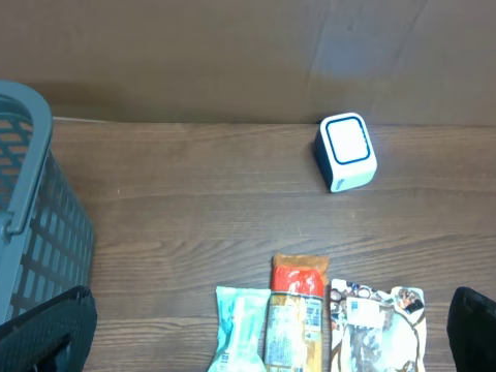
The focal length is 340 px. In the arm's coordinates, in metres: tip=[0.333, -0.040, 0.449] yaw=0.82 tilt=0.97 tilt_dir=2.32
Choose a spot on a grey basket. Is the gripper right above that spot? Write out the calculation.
Grey basket: pixel (14, 234)
Where the gripper would land: (231, 361)
Gap right in the picture ~ -0.206 m
Gap up in the picture ~ 0.090 m
Picture right, in the arm's axes = (cos(yaw), sin(yaw)) = (cos(0.82), sin(0.82)) = (0.682, 0.731)
Picture up, in the arm's axes = (-sin(yaw), cos(yaw)) = (-0.731, 0.682)
Move = gap right * picture right + gap up * picture up = -0.206 * (0.682, 0.731) + 0.090 * (-0.731, 0.682) = (-0.206, -0.089) m
Goal = tip + move = (0.333, -0.040) + (-0.206, -0.089) = (0.127, -0.129) m
Length of the move = sqrt((-0.206)**2 + (-0.089)**2) = 0.224 m
Lined up (within 0.02 m)? 0.224 >= 0.02, so no
